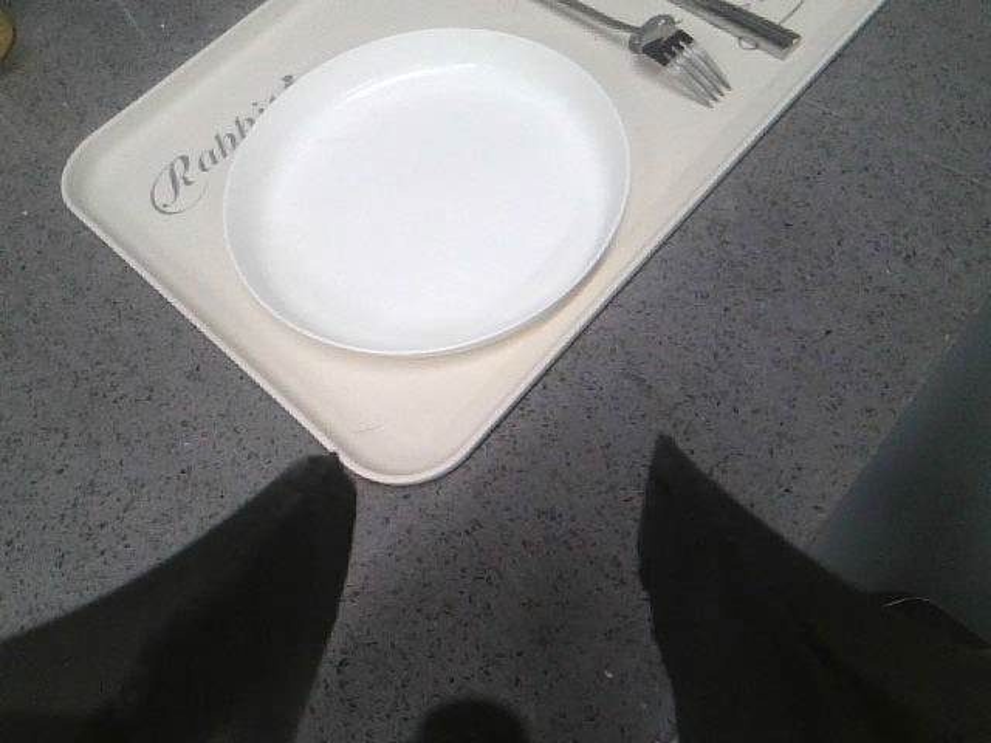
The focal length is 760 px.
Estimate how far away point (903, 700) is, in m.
0.062
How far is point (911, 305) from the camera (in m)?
0.308
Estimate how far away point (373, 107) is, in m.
0.392
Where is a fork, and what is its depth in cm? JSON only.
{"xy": [658, 39], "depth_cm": 37.8}
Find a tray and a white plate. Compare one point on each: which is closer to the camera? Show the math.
Tray: pixel (400, 418), depth ≈ 30.8 cm
White plate: pixel (431, 186), depth ≈ 36.1 cm
Comparison: 30.8 < 36.1
Closer: tray
